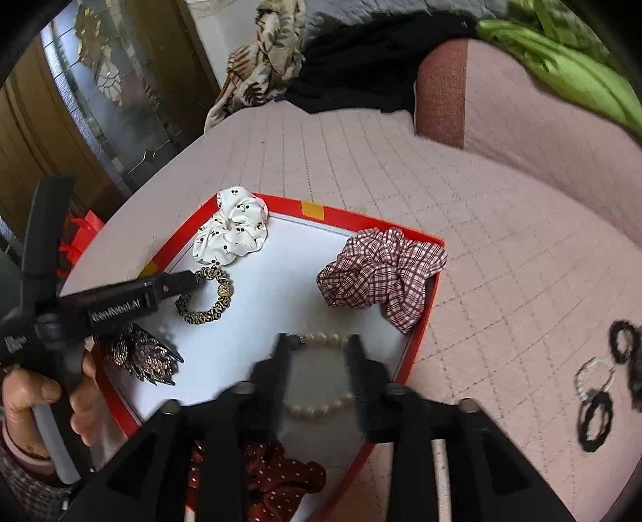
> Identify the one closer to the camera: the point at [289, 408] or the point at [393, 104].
point at [289, 408]
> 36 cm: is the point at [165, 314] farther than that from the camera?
no
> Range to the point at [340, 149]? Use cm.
33.6
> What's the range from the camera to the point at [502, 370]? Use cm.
13.6
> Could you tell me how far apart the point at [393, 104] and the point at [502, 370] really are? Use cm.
48.7
